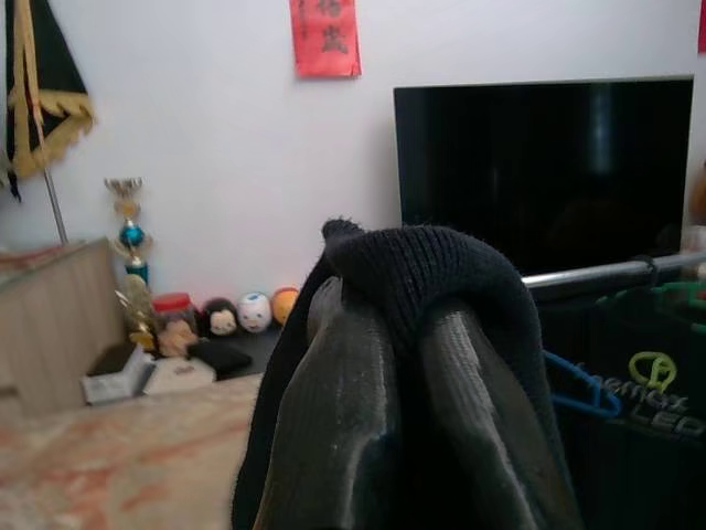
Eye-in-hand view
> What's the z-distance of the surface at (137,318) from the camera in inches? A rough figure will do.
47 in.
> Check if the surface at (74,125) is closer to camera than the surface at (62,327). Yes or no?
No.
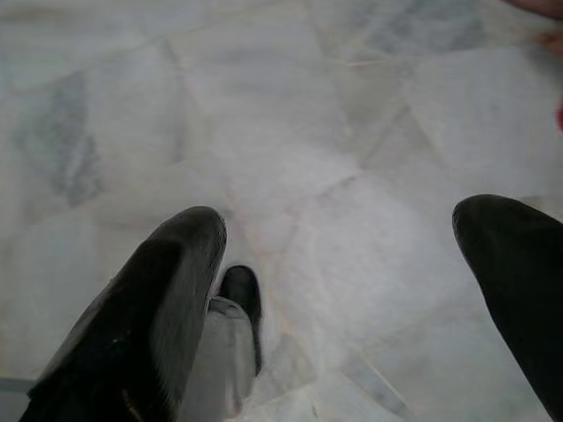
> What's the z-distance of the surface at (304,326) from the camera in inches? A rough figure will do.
25 in.
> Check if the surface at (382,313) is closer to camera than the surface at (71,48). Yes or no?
Yes.
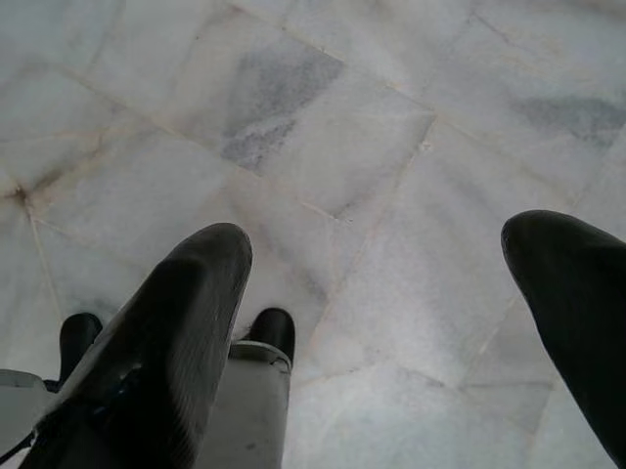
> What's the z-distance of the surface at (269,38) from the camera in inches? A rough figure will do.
27 in.
